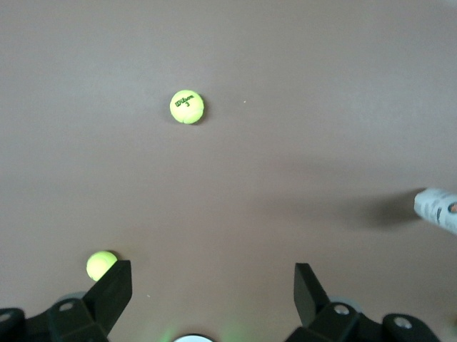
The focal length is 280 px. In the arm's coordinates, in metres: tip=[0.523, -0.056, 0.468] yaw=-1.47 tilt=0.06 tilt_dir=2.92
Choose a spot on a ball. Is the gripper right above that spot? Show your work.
Ball: pixel (186, 105)
Going straight down, the gripper lands at: (230, 171)
Gap right in the image: about -0.082 m
Gap up in the image: about 0.144 m
Image right, in the arm's axes = (cos(yaw), sin(yaw)) = (cos(-1.47), sin(-1.47)) = (0.101, -0.995)
Image up, in the arm's axes = (-sin(yaw), cos(yaw)) = (0.995, 0.101)
Move = gap right * image right + gap up * image up = -0.082 * (0.101, -0.995) + 0.144 * (0.995, 0.101) = (0.135, 0.096) m
Target = tip + move = (0.523, -0.056) + (0.135, 0.096) = (0.658, 0.040) m
Length of the move = sqrt(0.135^2 + 0.096^2) = 0.166 m
Lined up (within 0.02 m)? 0.166 >= 0.02, so no
